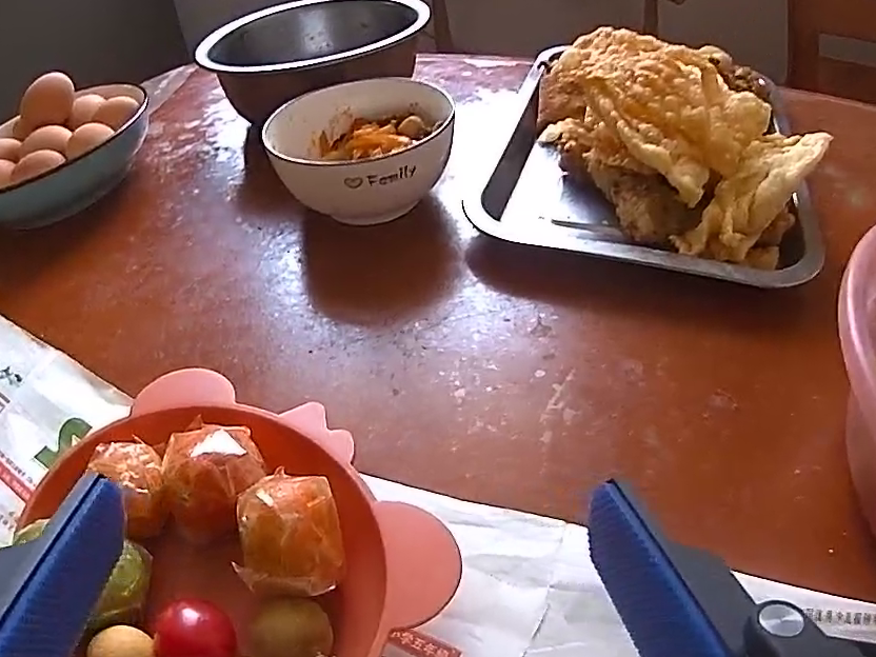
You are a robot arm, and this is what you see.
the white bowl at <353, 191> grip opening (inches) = 3.9
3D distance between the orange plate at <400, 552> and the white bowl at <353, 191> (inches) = 8.0
